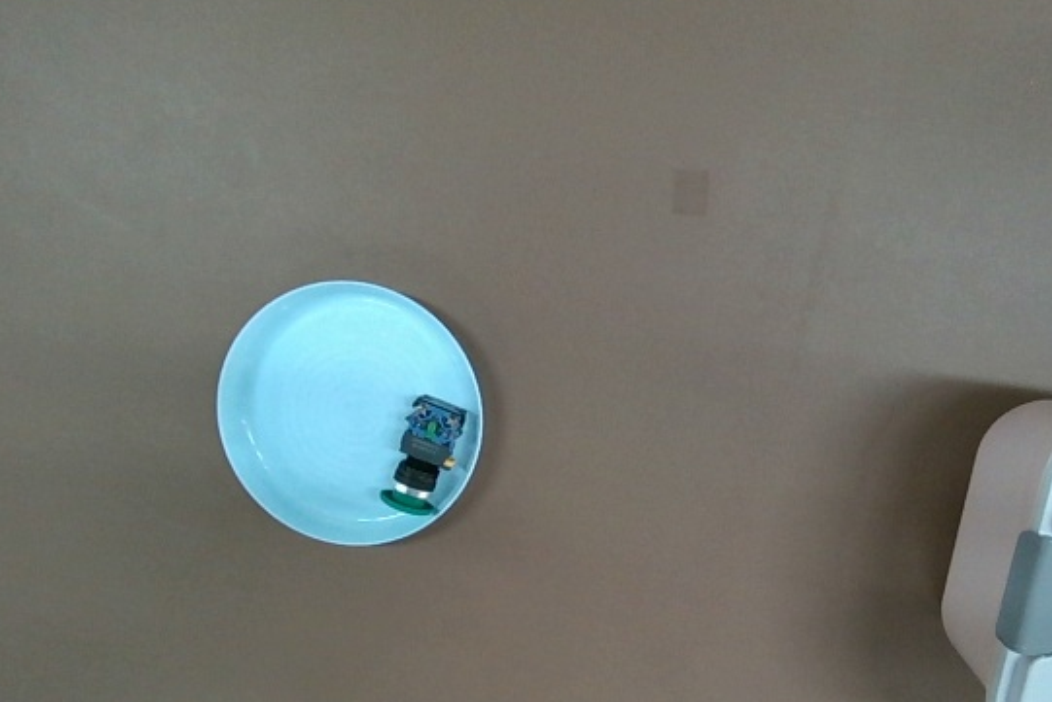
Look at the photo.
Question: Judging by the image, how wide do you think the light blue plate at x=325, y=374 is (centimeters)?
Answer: 18.3 centimeters.

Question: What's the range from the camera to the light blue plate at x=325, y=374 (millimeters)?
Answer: 525 millimeters.

